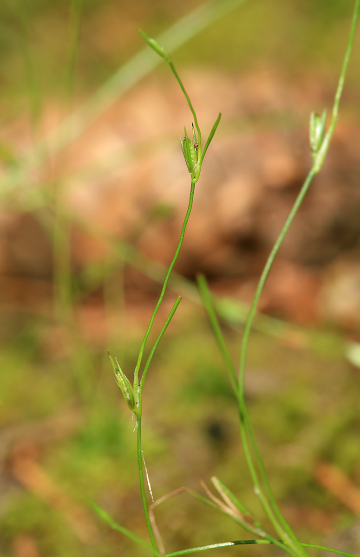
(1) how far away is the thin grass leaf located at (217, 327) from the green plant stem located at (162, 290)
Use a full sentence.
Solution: Measured point to point, the green plant stem located at (162, 290) and the thin grass leaf located at (217, 327) are 0.5 inches apart.
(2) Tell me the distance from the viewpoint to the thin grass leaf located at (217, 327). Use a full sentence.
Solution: In camera coordinates, the thin grass leaf located at (217, 327) has a depth of 2.8 inches.
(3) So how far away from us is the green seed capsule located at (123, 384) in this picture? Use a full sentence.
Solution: The distance from the camera to the green seed capsule located at (123, 384) comes out to 2.4 inches.
